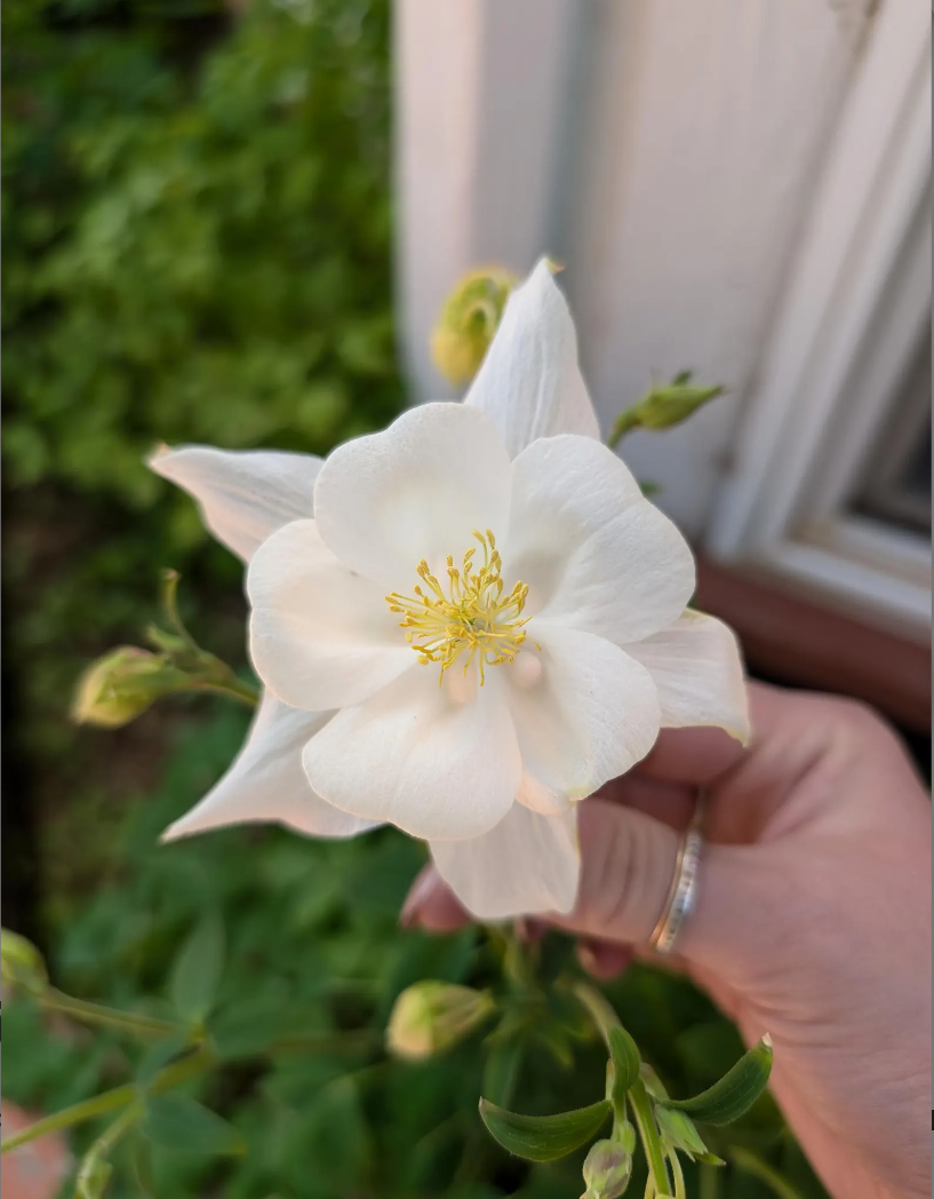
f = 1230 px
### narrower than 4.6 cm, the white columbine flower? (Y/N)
N

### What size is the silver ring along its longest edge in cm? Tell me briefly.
At its longest, the silver ring measures roughly 2.3 cm.

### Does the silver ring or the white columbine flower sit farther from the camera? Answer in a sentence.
When the silver ring and the white columbine flower are compared by camera distance, the farther is the silver ring.

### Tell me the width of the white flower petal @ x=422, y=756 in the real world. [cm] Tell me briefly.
The white flower petal @ x=422, y=756 is roughly 2.4 cm across.

